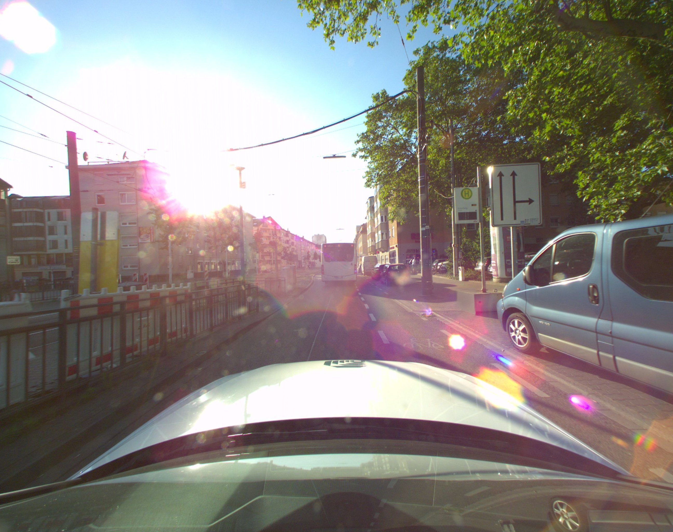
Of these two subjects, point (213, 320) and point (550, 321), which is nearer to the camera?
point (550, 321)

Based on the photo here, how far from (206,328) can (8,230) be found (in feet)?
138

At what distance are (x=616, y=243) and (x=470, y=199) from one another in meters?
5.08

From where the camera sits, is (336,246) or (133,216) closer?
(336,246)

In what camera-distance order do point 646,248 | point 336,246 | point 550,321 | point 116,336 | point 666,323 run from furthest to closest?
point 336,246 → point 116,336 → point 550,321 → point 646,248 → point 666,323

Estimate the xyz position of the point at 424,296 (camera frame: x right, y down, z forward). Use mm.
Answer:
(3633, 1344, 10922)

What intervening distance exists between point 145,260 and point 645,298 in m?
40.2

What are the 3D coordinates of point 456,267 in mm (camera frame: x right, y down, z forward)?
(7933, 214, 17301)

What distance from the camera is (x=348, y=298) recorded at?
1135cm

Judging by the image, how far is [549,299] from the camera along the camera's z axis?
11.4 feet

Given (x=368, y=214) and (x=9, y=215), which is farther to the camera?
(x=368, y=214)

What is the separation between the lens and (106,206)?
31.7 metres

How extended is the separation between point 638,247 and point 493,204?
4.37m

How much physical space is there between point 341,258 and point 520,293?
13.7 meters

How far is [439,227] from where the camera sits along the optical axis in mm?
33979

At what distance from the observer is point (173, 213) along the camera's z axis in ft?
59.9

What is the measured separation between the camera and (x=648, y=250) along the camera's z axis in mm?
2458

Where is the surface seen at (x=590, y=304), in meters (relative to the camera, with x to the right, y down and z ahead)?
(2.88, 0.45, 2.91)

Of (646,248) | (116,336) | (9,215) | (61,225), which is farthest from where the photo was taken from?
(61,225)

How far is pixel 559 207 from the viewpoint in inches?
1243

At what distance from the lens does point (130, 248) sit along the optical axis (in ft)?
104

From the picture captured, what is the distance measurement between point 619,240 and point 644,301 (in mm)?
670

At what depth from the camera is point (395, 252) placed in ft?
129
